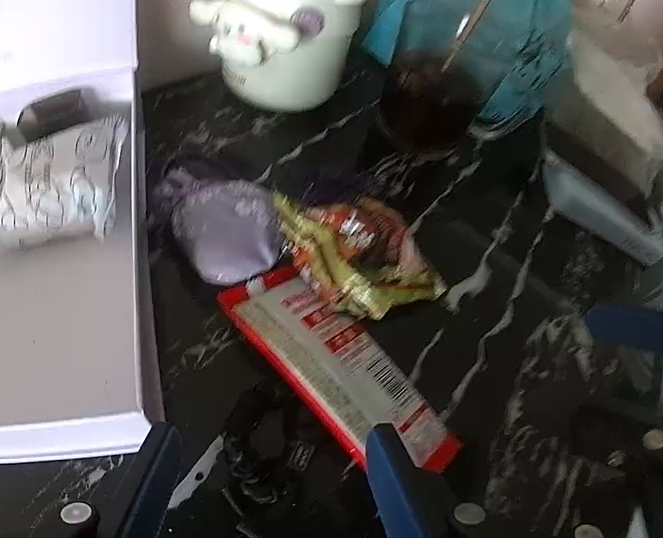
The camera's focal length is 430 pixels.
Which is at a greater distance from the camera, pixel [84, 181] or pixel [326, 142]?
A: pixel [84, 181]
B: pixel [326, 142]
B
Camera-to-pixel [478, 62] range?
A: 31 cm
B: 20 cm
A
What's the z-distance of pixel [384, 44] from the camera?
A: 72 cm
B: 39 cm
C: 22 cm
B
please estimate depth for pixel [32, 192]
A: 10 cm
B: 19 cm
B
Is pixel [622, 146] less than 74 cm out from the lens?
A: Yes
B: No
A
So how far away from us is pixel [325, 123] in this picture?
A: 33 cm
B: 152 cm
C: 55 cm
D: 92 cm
A
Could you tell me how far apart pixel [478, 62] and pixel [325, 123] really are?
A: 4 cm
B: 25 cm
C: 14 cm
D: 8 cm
C
